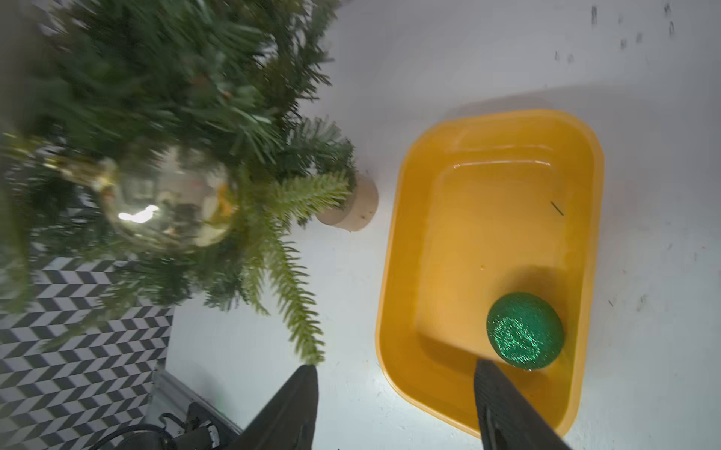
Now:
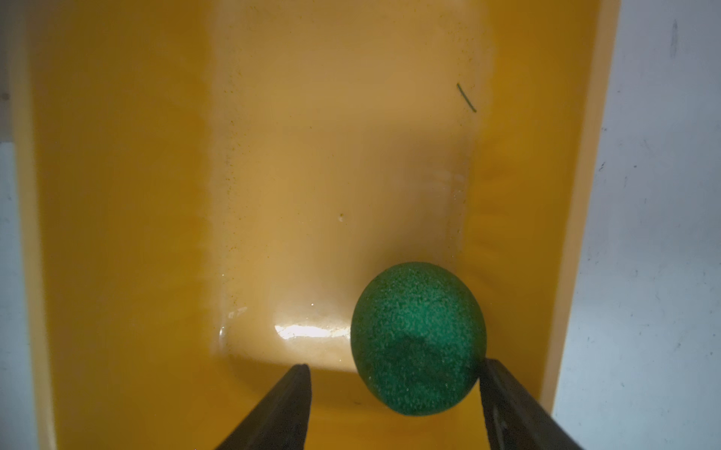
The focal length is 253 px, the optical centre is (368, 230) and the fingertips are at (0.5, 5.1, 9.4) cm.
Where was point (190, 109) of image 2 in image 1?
[419, 219]
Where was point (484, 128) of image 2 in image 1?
[567, 224]
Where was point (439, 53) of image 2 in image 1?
[538, 186]
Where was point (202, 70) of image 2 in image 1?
[425, 203]
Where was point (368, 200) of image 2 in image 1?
[497, 260]
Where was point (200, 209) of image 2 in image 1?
[416, 259]
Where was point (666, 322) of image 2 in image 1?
out of view
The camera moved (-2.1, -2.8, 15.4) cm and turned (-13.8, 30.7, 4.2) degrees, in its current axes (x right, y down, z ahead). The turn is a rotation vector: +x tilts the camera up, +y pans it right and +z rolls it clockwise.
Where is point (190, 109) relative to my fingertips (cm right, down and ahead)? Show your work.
Same point in image 1: (419, 219)
Lens distortion: small
Without the rotation = (419, 219) rotated by (13.8, -30.7, -4.2) degrees = (274, 154)
Disparity in x = 274 - 190 = 84 px
Pixels from centre = 274 - 368 = -94 px
Depth = (focal length × move right - pixels from centre × move ahead) / disparity = (253 × (-2.1) - (-94) × 15.4) / 84 = (-531.3 - (-1447.6)) / 84 = 916.3 / 84 = 10.9 cm
Right of the camera ≈ -7.8 cm
Down from the camera ≈ -4.9 cm
Offset = (right, down, depth) - fingertips = (-7.8, -4.9, 10.9) - (0.5, 5.1, 9.4) = (-8.3, -10.0, 1.5) cm
Would the fingertips close on that exact spot? no
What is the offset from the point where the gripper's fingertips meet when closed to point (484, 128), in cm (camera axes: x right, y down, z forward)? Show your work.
Same point in image 1: (567, 224)
Lens distortion: small
Without the rotation = (567, 224) rotated by (13.8, -30.7, -4.2) degrees = (401, 160)
Disparity in x = 401 - 484 = -83 px
Pixels from centre = 401 - 368 = 33 px
Depth = (focal length × move right - pixels from centre × move ahead) / disparity = (253 × (-2.1) - 33 × 15.4) / (-83) = (-531.3 - 508.2) / (-83) = -1039.5 / (-83) = 12.5 cm
Right of the camera ≈ 5.7 cm
Down from the camera ≈ -4.7 cm
Offset = (right, down, depth) - fingertips = (5.7, -4.7, 12.5) - (0.5, 5.1, 9.4) = (5.2, -9.8, 3.1) cm
Would the fingertips close on that exact spot? no
